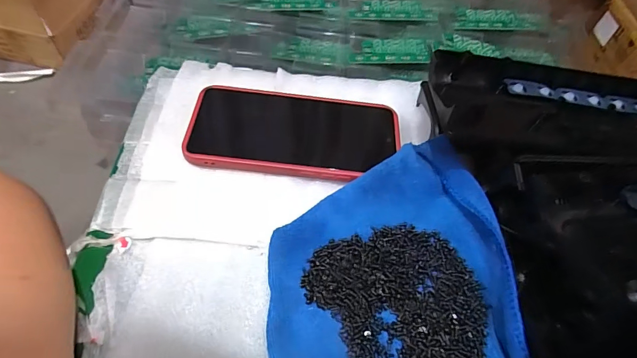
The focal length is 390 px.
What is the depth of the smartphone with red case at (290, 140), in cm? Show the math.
Endpoints: (188, 123), (398, 148)
True size ~ 16.8 cm
Size in pixels = sqrt((398 - 188)**2 + (148 - 123)**2) = 211 px
Distance from the camera = focal length * true size / size in pixels = 390 * 16.8 / 211 = 31.1 cm
